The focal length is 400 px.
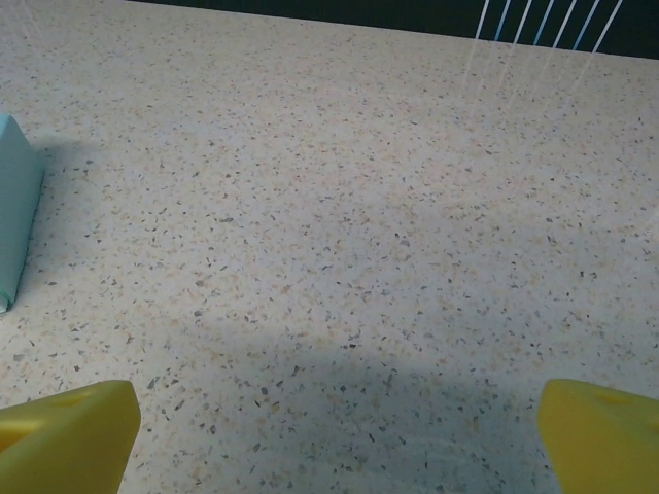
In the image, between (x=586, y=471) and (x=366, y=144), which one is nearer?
(x=586, y=471)

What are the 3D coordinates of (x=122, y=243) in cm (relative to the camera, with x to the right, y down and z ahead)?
(-11.4, -0.4, 21.8)

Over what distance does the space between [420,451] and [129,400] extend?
0.113 meters

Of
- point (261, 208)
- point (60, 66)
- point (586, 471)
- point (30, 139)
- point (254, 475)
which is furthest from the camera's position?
point (60, 66)

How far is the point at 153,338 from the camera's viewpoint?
0.602ft

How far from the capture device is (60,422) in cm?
6.9

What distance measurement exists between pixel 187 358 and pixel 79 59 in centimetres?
31.2

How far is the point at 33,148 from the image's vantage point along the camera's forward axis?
0.796 ft

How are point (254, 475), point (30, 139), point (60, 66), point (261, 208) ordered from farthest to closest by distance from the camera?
point (60, 66), point (30, 139), point (261, 208), point (254, 475)

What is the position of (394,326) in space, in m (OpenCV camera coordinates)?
(0.030, 0.036, 0.191)

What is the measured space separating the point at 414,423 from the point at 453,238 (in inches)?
4.18

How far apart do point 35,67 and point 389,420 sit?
1.279 feet

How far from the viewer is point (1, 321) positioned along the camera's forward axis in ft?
0.612

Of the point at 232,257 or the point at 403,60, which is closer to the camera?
the point at 232,257

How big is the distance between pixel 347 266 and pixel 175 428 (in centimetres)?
10.8

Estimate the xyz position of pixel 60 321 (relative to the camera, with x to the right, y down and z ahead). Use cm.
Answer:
(-12.7, 3.3, 18.7)

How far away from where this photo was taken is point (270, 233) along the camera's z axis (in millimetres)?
226

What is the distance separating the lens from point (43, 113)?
0.959 ft

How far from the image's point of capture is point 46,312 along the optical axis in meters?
0.190

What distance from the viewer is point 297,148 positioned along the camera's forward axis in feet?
0.898

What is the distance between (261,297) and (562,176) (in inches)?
8.33

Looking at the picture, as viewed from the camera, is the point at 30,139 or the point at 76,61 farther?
the point at 76,61

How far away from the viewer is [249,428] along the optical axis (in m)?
0.160
